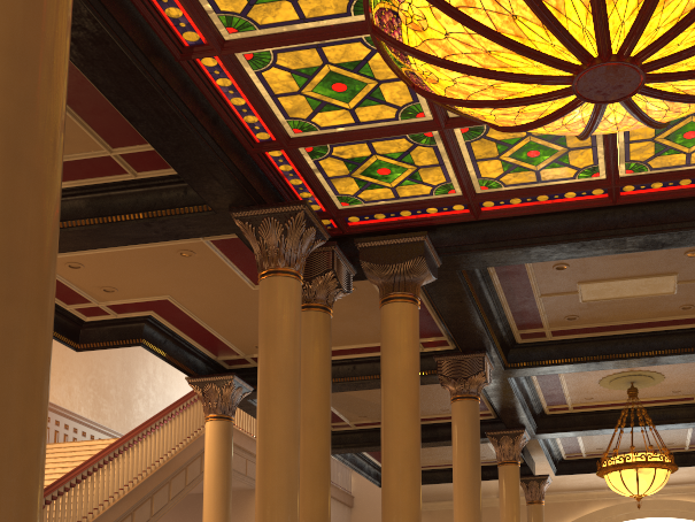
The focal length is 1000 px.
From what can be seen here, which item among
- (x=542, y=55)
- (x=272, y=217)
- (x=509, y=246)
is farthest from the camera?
(x=509, y=246)

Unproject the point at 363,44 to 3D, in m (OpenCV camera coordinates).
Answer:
(0.11, -1.40, 7.14)

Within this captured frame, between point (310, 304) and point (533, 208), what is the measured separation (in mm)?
2184

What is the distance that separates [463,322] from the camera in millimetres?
11204

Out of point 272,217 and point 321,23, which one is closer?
point 321,23

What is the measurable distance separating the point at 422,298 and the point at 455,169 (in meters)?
2.95

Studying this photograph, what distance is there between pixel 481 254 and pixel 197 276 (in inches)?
123

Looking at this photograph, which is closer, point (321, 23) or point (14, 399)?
point (14, 399)

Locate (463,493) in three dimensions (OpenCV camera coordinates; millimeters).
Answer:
(1386, 2727, 11627)

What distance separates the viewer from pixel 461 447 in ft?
38.9

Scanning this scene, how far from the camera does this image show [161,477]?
15538 millimetres

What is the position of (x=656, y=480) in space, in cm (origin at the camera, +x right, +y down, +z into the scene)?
(434, 298, 1338)

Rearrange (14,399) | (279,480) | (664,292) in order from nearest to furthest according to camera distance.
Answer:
(14,399) → (279,480) → (664,292)

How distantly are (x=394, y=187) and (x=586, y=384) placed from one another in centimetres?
681

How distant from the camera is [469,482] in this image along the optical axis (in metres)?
11.7

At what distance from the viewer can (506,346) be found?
41.4 ft

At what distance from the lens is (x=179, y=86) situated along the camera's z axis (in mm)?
7407

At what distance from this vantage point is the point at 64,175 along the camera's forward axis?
8.94 metres

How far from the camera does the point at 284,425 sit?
26.4 feet

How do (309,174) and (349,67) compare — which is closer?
(349,67)

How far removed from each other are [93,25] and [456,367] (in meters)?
6.74

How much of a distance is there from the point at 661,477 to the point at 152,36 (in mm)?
9556

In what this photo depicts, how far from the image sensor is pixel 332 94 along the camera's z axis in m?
7.70
